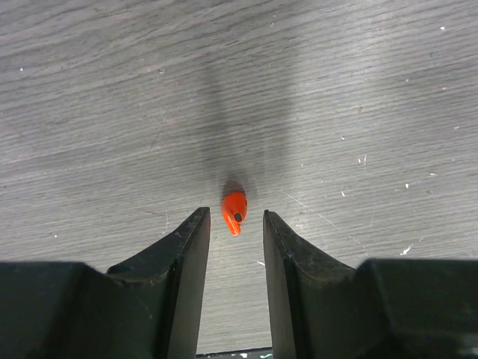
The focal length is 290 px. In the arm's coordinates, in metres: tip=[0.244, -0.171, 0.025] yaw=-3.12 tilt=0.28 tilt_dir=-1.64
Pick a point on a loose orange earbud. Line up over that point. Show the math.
Loose orange earbud: pixel (234, 209)
Spot straight below the gripper: (234, 209)
Offset right in the image ≈ -0.001 m
Offset up in the image ≈ 0.000 m
Image right, in the arm's axes = (cos(yaw), sin(yaw)) = (cos(-3.12), sin(-3.12)) = (-1.000, -0.022)
Image up, in the arm's axes = (-sin(yaw), cos(yaw)) = (0.022, -1.000)
Move = offset right × image right + offset up × image up = -0.001 × (-1.000, -0.022) + 0.000 × (0.022, -1.000) = (0.001, 0.000) m
Target = tip + move = (0.244, -0.171) + (0.001, 0.000) = (0.245, -0.171) m
Length of the move = √(0.001² + 0.000²) = 0.001 m
Lined up before moving (within 0.02 m)? 0.001 < 0.02, so yes
